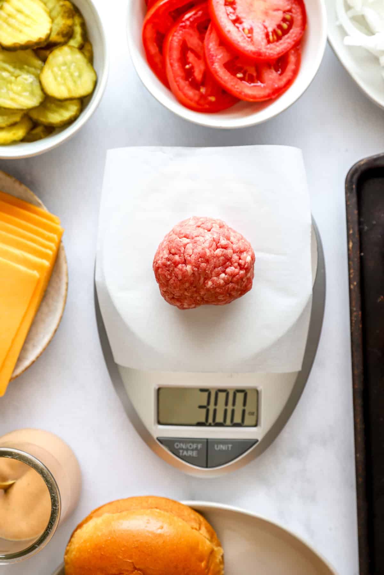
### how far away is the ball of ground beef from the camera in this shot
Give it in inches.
17.6 inches

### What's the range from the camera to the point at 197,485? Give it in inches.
20.3 inches

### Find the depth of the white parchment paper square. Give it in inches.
18.6 inches

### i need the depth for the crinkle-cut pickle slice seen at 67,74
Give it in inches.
18.5 inches

